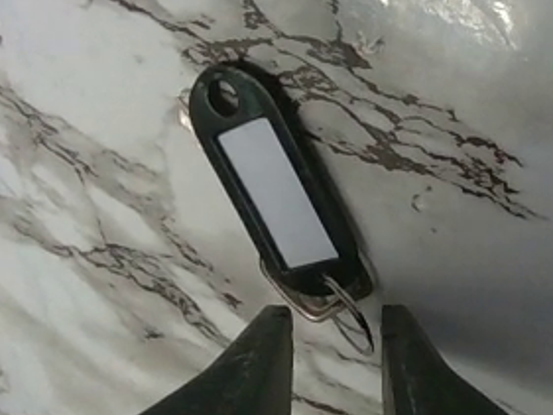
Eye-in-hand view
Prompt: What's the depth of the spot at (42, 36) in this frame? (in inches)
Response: 6.7

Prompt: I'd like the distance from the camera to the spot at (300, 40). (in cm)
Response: 13.1

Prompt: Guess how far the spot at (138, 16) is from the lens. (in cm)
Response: 15.0

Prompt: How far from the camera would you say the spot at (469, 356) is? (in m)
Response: 0.143

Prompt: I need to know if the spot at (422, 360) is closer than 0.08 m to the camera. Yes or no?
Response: No

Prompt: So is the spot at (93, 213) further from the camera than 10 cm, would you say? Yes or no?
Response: Yes

